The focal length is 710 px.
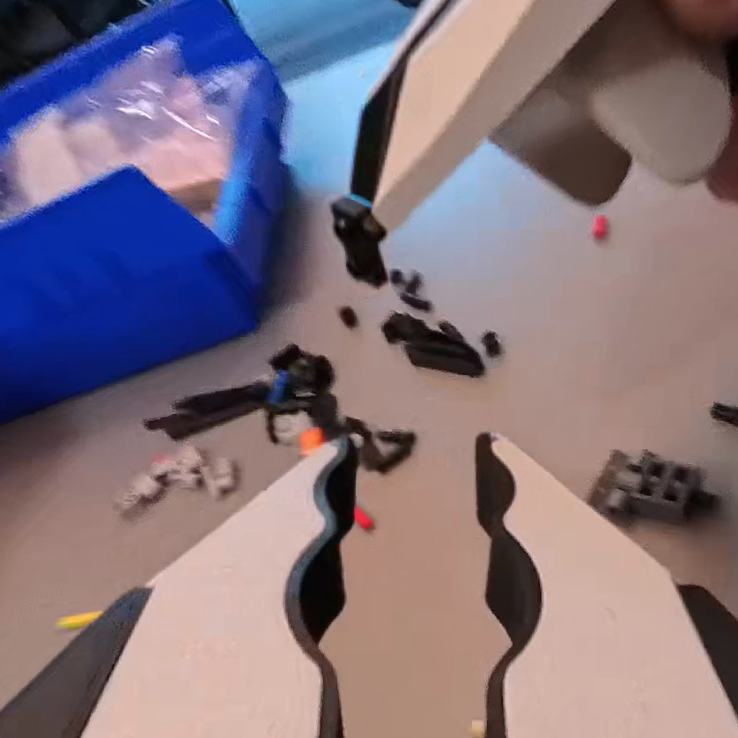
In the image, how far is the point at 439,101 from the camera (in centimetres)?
13.2

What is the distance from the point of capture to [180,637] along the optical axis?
8.2cm

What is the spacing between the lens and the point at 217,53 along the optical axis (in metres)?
0.500

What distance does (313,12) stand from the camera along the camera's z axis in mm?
3340

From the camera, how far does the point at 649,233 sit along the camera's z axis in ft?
1.039

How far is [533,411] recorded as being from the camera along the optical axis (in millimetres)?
272

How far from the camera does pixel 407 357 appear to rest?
1.072ft

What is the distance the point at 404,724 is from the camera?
0.201m
